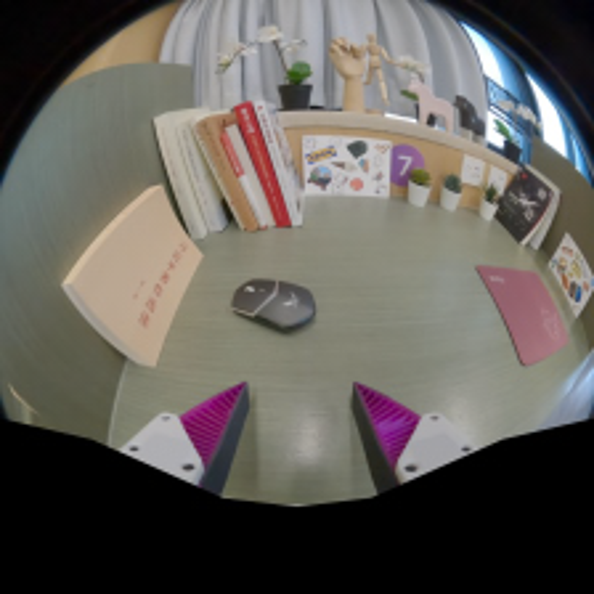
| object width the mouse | 5.3 centimeters |
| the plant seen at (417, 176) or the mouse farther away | the plant |
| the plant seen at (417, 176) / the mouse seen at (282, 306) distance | 46.4 centimeters |
